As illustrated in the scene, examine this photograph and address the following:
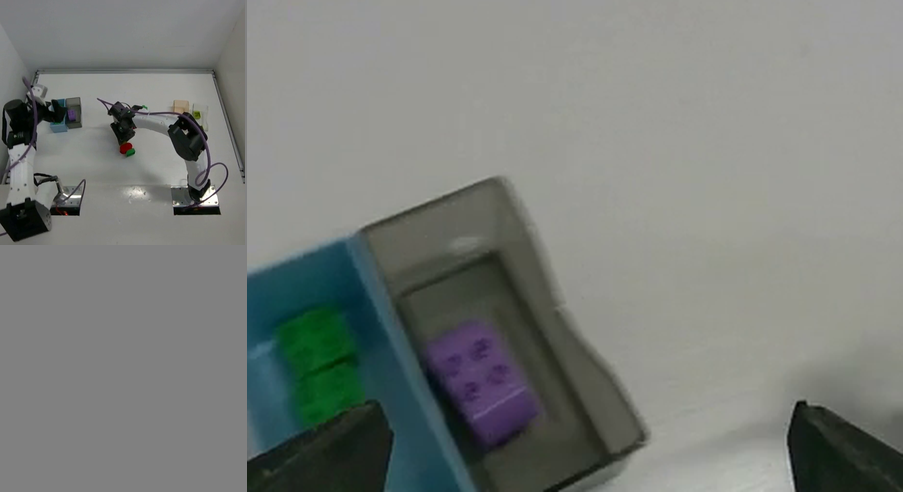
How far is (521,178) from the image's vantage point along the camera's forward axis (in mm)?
478

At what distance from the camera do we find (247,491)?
99 millimetres

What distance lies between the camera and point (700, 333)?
433 millimetres

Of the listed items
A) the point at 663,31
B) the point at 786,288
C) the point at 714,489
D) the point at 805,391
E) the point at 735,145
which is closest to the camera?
the point at 714,489

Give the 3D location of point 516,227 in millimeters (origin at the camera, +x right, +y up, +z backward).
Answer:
(-31, 10, -420)

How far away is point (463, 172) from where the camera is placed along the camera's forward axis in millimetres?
478

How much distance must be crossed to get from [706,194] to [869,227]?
0.348ft

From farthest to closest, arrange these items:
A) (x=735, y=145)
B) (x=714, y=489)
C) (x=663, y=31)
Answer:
(x=663, y=31), (x=735, y=145), (x=714, y=489)

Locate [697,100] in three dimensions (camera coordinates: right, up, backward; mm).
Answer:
(82, 96, -517)

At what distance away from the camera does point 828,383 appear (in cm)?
42.1

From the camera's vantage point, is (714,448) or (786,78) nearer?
(714,448)

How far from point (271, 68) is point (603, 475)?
33.6cm

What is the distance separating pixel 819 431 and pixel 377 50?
0.46 meters

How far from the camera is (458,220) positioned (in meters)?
0.41

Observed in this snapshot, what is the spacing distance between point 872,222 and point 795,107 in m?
0.10

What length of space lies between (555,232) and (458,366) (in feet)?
0.40

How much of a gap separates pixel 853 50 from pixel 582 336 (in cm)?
29.9

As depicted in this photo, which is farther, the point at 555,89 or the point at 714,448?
the point at 555,89

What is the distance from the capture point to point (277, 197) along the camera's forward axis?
1.515 feet

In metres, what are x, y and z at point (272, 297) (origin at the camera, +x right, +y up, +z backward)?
(-0.148, -0.027, -0.381)

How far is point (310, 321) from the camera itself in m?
0.40

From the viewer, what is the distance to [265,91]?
50.0 centimetres

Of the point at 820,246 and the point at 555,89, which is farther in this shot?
the point at 555,89
